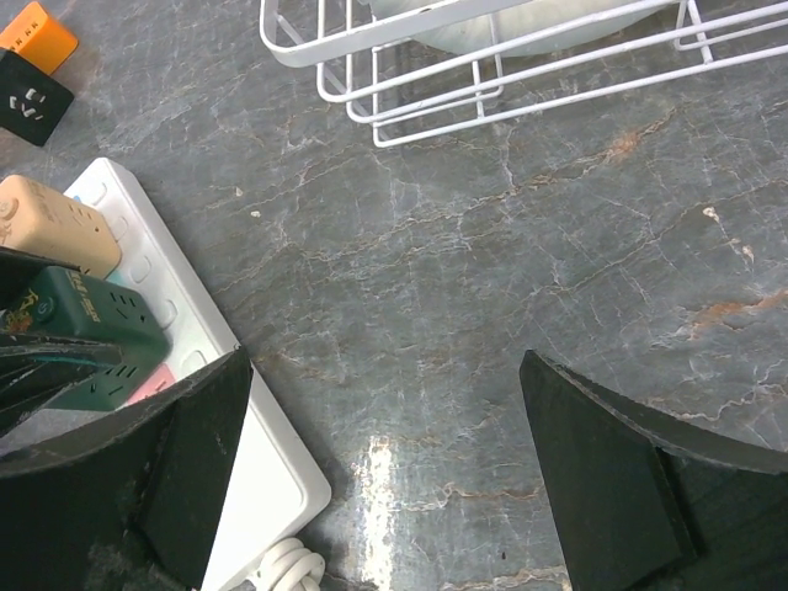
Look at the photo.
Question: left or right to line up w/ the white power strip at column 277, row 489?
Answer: Left, judging by the image.

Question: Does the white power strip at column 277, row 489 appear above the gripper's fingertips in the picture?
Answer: No.

